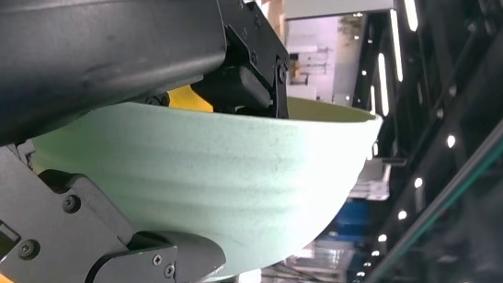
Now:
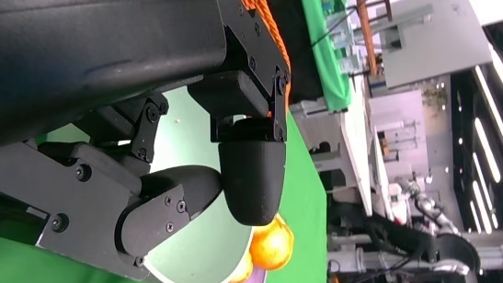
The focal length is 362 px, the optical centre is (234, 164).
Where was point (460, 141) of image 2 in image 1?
[363, 72]
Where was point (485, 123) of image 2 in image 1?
[387, 59]
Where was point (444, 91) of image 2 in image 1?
[360, 21]
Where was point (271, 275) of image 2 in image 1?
hidden
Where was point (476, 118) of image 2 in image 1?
[380, 54]
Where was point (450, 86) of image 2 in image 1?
[365, 17]
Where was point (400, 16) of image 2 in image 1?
out of view
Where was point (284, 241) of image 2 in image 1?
hidden
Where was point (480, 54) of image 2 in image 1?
out of view
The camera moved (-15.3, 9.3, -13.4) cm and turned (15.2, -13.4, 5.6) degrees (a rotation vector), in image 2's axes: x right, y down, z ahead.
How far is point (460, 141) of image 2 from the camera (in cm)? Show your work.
Same point in image 1: (363, 72)
Lens distortion: small
Without the rotation = (363, 72) rotated by (-15.2, 13.4, -5.6) degrees = (456, 148)
Shift in y = 148 - 141 = 7 px, too small to triangulate
Depth ≈ 419.4 cm
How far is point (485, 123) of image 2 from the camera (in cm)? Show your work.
Same point in image 1: (387, 59)
Lens distortion: small
Without the rotation = (387, 59) rotated by (-15.2, 13.4, -5.6) degrees = (481, 131)
Shift in y = 131 - 123 = 8 px, too small to triangulate
Depth ≈ 405.6 cm
